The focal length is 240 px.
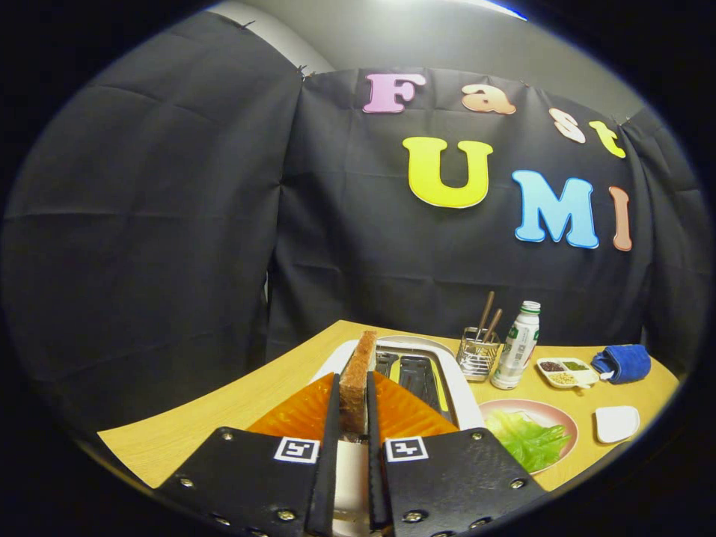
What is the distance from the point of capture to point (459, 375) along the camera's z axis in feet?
0.628

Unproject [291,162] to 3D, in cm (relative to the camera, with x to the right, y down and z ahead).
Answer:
(-27.2, -50.2, 89.7)

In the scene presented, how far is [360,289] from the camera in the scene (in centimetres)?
84.9

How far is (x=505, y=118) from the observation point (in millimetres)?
680

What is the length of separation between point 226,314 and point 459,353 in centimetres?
71.7

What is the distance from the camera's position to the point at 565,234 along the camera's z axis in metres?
0.632

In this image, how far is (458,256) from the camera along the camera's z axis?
29.77 inches

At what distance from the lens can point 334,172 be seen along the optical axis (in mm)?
859

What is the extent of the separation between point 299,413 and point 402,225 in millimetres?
779

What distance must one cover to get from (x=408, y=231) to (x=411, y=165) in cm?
28.5

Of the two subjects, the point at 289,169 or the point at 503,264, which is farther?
the point at 289,169

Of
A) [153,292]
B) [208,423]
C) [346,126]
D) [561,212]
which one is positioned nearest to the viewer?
[208,423]

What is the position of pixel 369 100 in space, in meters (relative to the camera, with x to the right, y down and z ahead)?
(0.052, -0.858, 0.840)

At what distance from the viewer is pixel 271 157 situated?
32.39 inches

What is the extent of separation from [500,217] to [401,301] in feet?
1.571

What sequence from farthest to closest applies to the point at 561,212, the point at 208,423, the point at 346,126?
the point at 346,126 > the point at 561,212 > the point at 208,423

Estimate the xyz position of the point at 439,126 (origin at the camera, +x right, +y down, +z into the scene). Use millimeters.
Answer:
(315, -638, 765)

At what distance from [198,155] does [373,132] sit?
654mm

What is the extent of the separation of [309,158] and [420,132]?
45.5 cm

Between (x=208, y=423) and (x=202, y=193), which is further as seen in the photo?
(x=202, y=193)

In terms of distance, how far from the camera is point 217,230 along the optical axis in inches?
26.32

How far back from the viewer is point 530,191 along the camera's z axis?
67.0cm

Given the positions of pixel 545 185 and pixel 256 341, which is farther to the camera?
pixel 256 341
